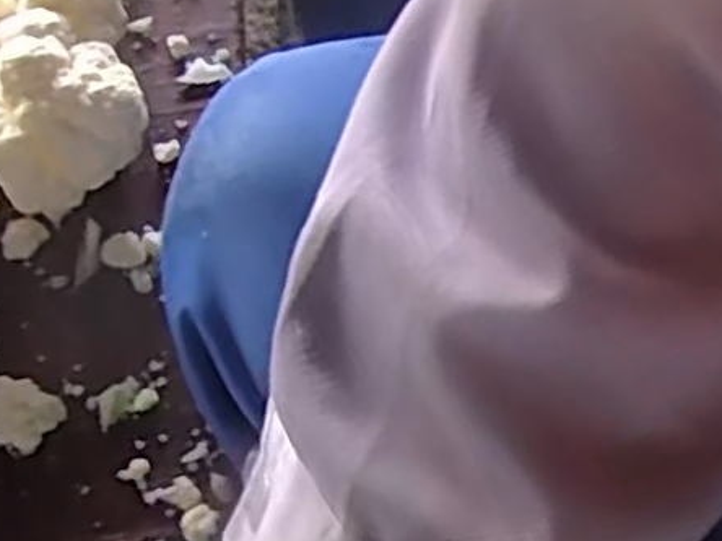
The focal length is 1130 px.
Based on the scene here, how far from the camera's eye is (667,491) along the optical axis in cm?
26.7

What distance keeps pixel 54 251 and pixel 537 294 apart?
0.25m

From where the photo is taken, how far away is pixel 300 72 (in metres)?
0.34

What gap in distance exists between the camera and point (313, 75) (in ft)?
1.12

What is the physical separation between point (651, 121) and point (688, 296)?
1.54 inches

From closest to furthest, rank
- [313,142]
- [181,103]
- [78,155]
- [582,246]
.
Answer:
1. [582,246]
2. [313,142]
3. [78,155]
4. [181,103]

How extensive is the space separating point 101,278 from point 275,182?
0.14m

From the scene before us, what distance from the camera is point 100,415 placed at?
0.41 metres

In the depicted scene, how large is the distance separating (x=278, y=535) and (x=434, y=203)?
0.09 m

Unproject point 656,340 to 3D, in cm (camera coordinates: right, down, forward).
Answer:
(6.5, 1.5, 25.2)

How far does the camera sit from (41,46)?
0.41m

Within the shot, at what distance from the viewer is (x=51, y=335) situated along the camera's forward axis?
0.43 metres

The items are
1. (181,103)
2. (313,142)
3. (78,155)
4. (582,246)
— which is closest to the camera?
(582,246)

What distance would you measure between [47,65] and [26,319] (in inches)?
3.83

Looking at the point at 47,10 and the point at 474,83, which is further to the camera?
the point at 47,10

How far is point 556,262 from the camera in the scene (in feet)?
0.80

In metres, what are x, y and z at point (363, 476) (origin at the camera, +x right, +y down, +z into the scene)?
(0.001, 0.047, 0.259)

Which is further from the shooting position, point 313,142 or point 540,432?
point 313,142

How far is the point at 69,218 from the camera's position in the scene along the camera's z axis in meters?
0.44

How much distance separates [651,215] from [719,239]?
0.64 inches

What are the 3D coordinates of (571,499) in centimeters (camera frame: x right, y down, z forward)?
(4.7, 5.1, 25.7)

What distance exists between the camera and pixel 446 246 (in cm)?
25.7
